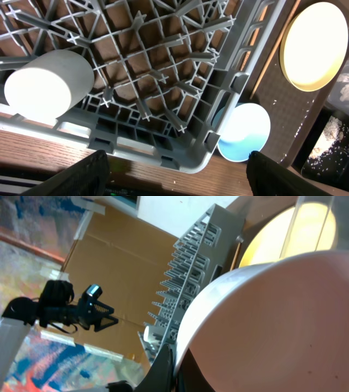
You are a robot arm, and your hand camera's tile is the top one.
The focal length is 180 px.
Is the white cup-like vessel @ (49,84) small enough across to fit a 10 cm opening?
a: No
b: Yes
b
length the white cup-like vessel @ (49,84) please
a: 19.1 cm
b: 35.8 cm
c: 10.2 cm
c
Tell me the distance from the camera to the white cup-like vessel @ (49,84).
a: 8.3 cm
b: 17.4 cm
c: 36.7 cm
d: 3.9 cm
b
